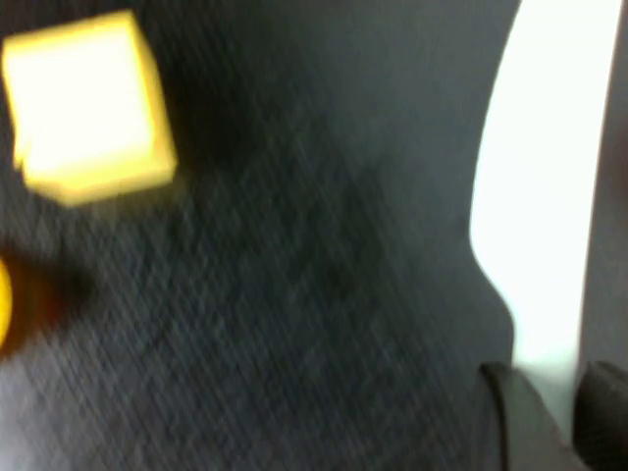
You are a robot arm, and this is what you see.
Q: What's the camera's distance to the spot at pixel (x=235, y=253)? Answer in inches.
A: About 8.0 inches.
Q: Do you have the knife in sight?
A: Yes
Q: depth of the spot at pixel (x=392, y=84)
Answer in inches.
A: Close to 8.3 inches.
